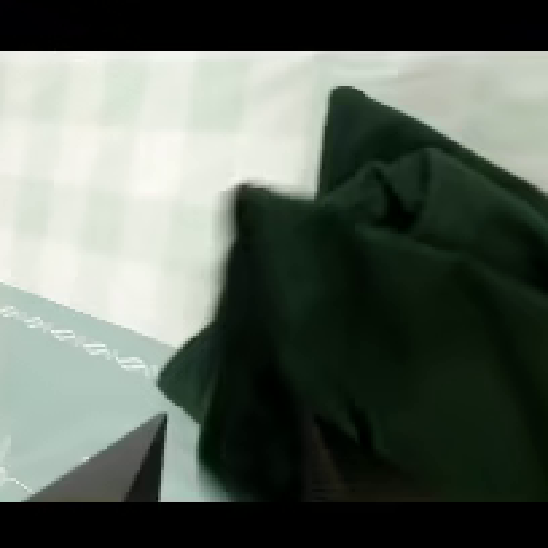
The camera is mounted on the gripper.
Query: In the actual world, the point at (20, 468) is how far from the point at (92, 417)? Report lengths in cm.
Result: About 8.7 centimetres.
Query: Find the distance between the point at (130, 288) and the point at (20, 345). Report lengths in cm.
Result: About 11.1 centimetres.
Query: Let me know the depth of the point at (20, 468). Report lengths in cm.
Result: About 39.7 centimetres.
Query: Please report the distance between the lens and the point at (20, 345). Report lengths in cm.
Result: About 40.3 centimetres.
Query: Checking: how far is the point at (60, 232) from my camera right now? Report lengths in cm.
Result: About 39.3 centimetres.
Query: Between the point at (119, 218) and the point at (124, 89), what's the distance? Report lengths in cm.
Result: About 7.4 centimetres.
